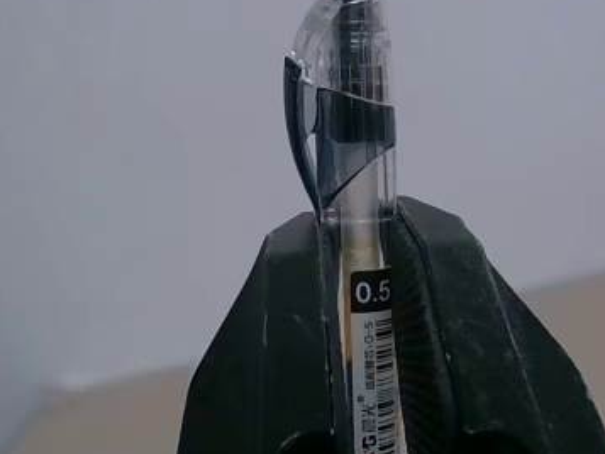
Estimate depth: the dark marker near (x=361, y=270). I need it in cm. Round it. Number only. 9
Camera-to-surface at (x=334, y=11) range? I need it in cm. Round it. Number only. 9
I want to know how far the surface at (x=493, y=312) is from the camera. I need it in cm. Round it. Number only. 7
